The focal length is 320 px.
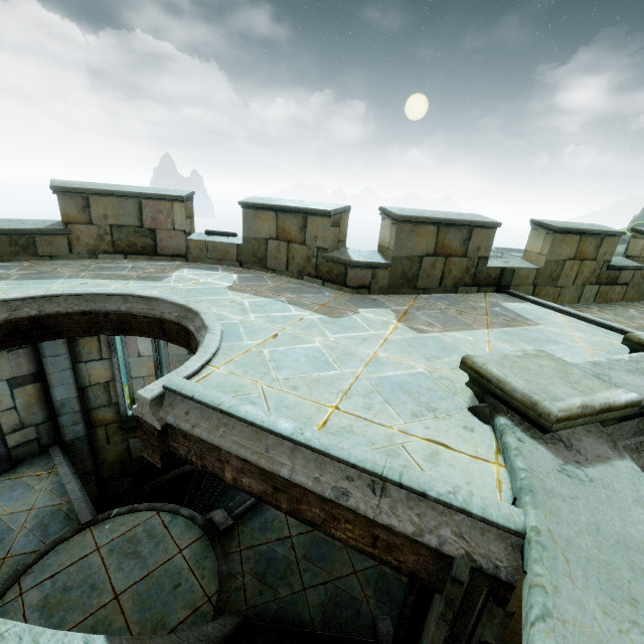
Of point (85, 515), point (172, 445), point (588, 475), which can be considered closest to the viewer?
point (588, 475)

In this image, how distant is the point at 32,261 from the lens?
6387 mm

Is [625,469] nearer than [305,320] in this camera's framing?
Yes

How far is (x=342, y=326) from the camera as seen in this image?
14.6 feet

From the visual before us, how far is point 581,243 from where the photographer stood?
7375 millimetres

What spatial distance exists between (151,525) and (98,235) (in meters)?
5.94

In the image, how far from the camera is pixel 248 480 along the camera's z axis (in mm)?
2438

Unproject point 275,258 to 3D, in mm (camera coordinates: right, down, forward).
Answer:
(-1004, -1370, 6906)

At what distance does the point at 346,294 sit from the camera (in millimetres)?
5977

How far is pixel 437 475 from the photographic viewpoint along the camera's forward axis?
6.88 ft

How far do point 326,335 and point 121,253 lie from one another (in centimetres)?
566

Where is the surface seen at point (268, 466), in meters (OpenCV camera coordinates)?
(-0.37, 0.99, 2.20)

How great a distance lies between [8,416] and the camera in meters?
6.84

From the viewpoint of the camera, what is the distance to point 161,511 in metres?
6.43

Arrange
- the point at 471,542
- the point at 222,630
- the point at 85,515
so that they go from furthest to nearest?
the point at 85,515, the point at 222,630, the point at 471,542

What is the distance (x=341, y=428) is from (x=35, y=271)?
644cm

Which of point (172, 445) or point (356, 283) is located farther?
point (356, 283)

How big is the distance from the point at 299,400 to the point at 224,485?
21.2 ft

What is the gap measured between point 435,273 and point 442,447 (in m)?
4.60

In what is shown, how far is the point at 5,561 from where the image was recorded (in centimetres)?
538

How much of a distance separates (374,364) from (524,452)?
5.17ft

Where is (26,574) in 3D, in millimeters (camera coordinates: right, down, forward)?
(-4812, 4107, 5246)

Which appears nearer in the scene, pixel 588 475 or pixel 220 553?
pixel 588 475
